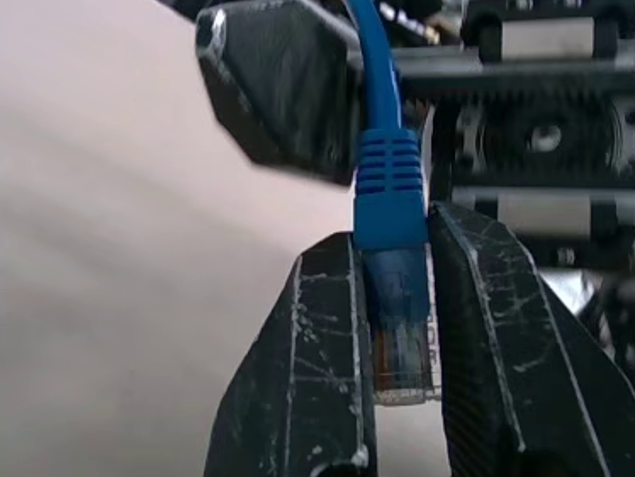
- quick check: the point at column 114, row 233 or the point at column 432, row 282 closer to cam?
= point at column 432, row 282
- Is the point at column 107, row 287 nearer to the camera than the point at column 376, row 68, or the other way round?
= point at column 376, row 68
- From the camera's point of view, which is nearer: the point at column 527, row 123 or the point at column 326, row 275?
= point at column 326, row 275
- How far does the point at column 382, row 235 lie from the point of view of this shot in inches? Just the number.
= 3.5
